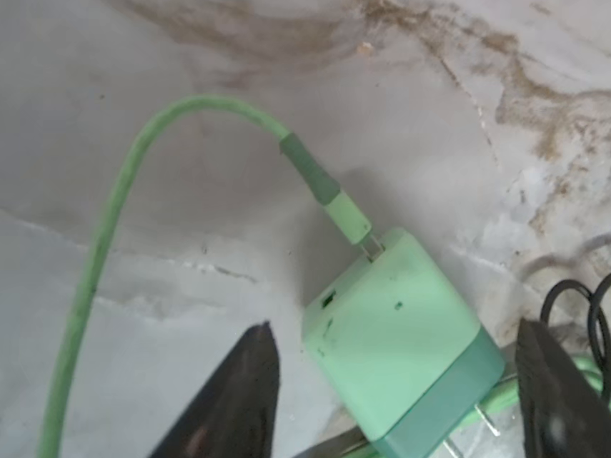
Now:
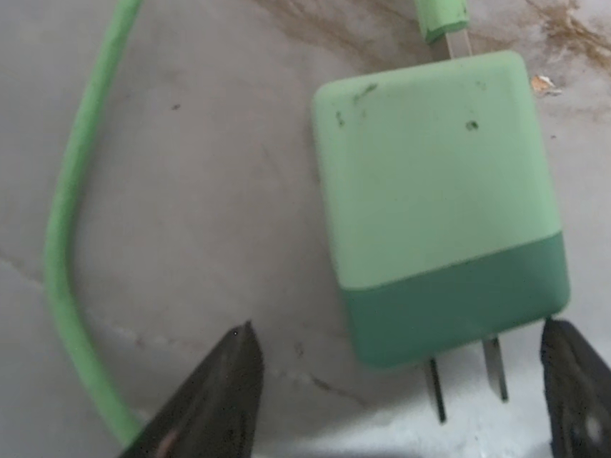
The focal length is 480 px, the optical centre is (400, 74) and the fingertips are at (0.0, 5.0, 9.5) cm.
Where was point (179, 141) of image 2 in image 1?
[106, 119]
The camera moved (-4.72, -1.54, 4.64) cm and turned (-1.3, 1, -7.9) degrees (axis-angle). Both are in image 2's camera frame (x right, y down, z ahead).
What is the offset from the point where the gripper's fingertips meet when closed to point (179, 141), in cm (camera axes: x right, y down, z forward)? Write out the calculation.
Match in image 1: (106, 119)
Lens distortion: small
Corrected for the turn = (106, 119) rotated by (1.3, -1, 7.9) degrees = (92, 67)
Parallax in x = 92 − 179 = -87 px
Pixels from centre = 92 − 400 = -308 px
Depth = (focal length × move right − pixels from centre × move ahead) ÷ parallax = (480 × (-4.72) − (-308) × 4.64) ÷ (-87) = (-2265.6 − (-1429.12)) ÷ (-87) = -836.48 ÷ (-87) = 9.6 cm
Right of the camera ≈ -4.5 cm
Down from the camera ≈ 1.2 cm
Offset = (right, down, depth) − fingertips = (-4.5, 1.2, 9.6) − (0.0, 5.0, 9.5) = (-4.5, -3.8, 0.1) cm
Would the fingertips close on that exact spot? no
